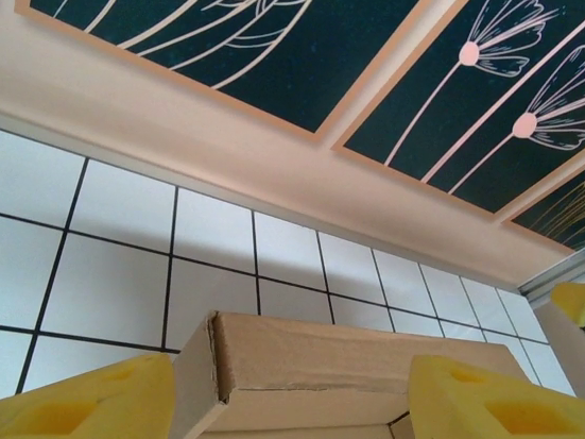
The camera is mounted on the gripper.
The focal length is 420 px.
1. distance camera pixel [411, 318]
0.581m
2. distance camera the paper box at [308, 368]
0.230m
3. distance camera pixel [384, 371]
0.263m
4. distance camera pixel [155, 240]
0.427m
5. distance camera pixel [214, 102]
0.457m
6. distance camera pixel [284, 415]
0.329m
